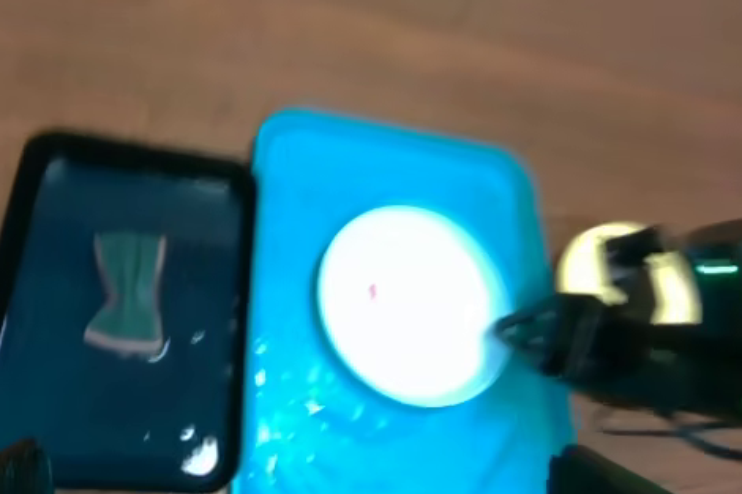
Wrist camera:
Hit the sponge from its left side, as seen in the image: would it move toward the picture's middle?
yes
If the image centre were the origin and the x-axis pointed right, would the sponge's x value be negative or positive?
negative
